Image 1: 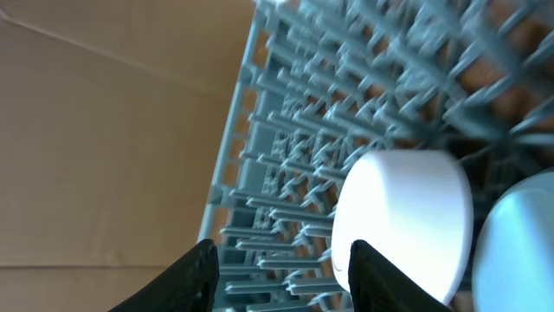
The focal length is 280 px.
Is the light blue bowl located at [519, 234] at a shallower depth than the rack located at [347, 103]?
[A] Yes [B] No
A
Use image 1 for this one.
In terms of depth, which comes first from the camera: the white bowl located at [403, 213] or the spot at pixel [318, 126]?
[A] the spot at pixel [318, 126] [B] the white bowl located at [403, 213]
B
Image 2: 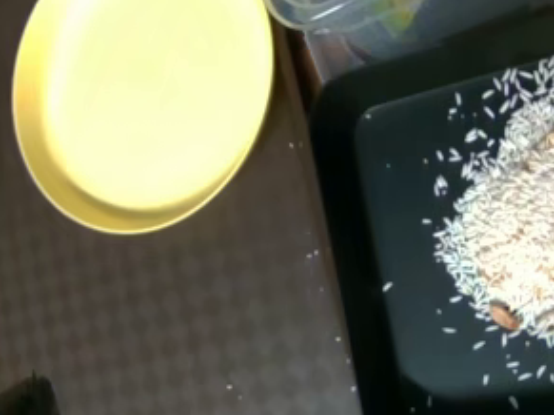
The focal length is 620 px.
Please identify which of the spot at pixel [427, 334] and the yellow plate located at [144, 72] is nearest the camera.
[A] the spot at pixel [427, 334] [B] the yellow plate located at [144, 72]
A
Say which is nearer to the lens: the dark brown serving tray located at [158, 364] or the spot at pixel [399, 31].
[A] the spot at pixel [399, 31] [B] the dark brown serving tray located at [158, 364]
A
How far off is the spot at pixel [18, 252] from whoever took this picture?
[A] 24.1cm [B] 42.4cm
B
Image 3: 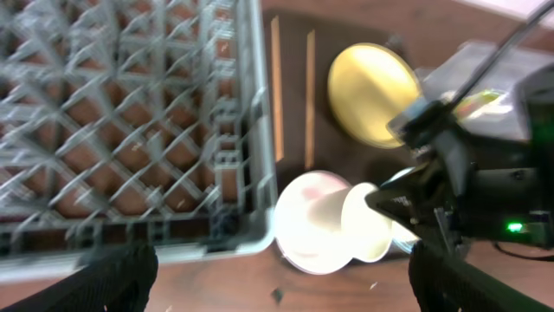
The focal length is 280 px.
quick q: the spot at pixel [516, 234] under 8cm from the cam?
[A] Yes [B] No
B
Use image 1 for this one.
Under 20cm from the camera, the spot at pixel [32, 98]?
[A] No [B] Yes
A
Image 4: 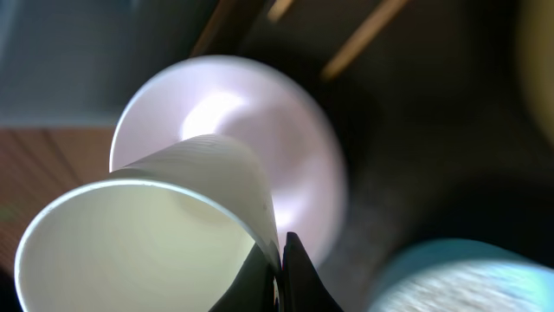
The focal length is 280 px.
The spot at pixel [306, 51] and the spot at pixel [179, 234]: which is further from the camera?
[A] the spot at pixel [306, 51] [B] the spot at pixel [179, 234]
A
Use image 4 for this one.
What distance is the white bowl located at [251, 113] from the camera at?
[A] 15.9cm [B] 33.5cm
A
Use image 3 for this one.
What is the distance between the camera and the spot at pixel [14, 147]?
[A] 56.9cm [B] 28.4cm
B
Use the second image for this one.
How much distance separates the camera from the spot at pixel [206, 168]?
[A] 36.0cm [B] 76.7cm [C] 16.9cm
A
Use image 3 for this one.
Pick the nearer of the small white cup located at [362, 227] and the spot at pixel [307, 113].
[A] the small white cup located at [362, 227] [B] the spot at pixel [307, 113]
A
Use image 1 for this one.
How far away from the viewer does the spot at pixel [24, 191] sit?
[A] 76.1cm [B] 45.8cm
B
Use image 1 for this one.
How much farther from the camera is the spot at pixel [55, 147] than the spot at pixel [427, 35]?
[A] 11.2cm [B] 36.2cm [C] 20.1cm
C
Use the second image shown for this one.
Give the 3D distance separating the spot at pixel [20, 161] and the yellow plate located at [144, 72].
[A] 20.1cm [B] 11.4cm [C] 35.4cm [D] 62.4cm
B
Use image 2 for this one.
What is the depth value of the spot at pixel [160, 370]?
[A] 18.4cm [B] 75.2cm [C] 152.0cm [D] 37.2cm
D
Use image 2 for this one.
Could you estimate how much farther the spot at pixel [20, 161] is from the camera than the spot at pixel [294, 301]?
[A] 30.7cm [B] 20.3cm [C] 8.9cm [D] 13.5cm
C
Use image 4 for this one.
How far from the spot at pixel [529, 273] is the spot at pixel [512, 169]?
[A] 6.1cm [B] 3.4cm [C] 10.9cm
A
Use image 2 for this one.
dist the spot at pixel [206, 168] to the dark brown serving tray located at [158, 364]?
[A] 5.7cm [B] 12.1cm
B
